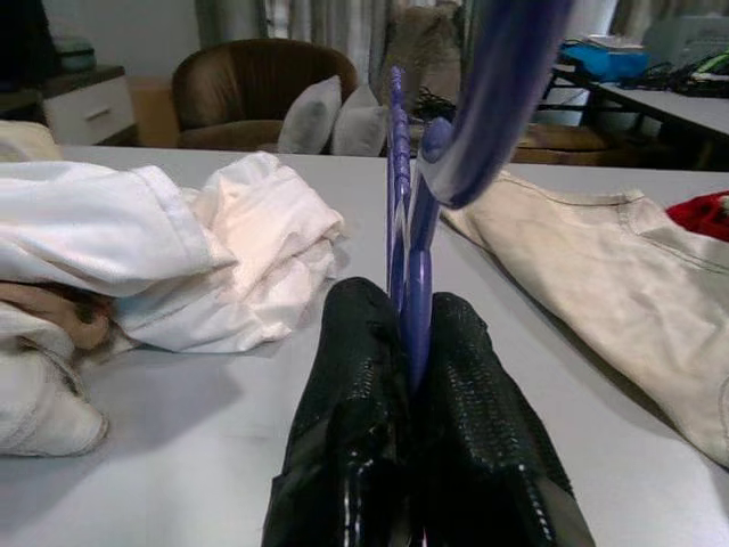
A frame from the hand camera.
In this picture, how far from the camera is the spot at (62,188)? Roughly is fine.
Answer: 25 centimeters from the camera.
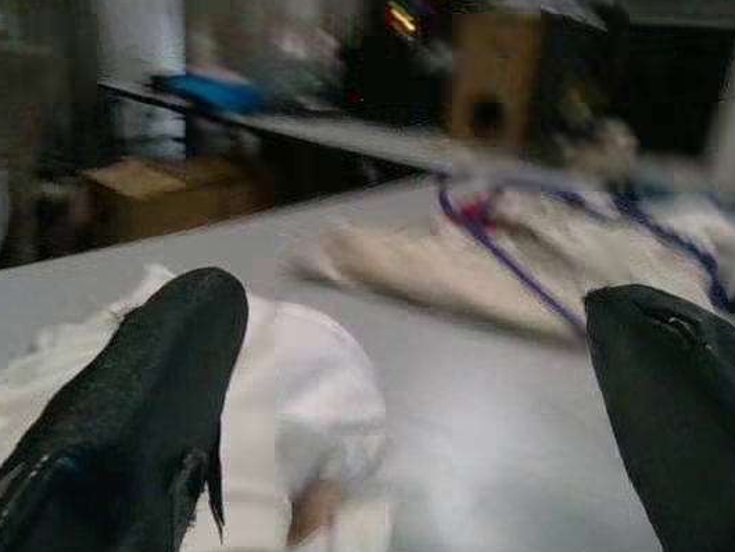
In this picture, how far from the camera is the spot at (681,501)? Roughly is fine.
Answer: 8 centimeters from the camera.
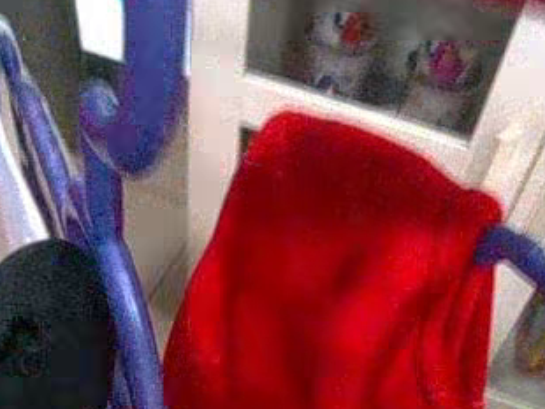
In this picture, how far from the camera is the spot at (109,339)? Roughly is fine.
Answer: 9 centimeters from the camera.
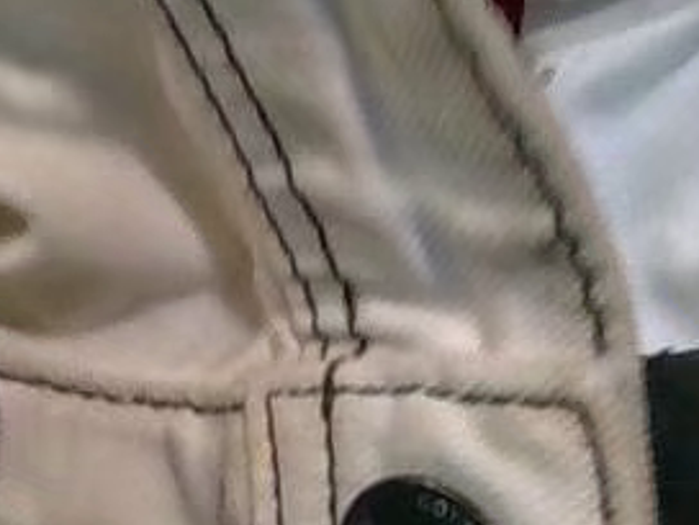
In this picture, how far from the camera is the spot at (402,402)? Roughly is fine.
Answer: 9 centimeters from the camera.
